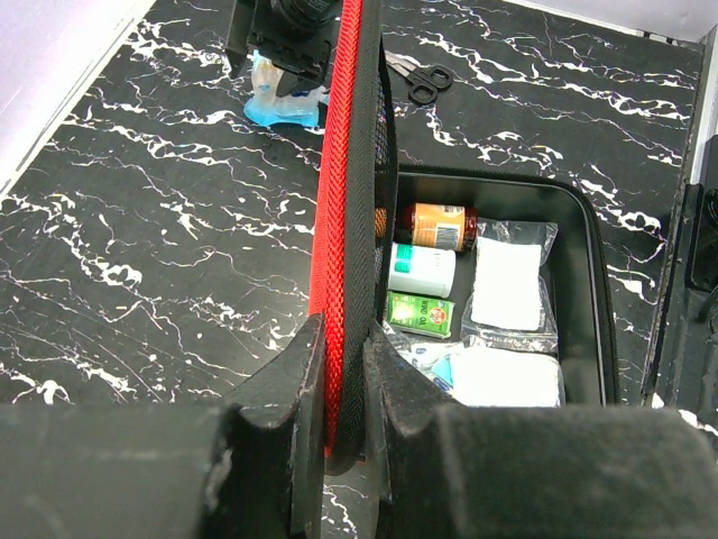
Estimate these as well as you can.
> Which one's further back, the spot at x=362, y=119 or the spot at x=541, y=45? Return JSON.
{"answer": "spot at x=541, y=45"}
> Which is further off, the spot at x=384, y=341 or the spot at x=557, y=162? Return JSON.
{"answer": "spot at x=557, y=162"}
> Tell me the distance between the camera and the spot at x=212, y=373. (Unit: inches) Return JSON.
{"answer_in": 16.6}
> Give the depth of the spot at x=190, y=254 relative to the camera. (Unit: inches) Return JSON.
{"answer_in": 18.4}
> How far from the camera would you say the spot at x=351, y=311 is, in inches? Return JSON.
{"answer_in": 4.8}
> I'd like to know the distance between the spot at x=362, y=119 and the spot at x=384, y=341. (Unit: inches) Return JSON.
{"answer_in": 2.9}
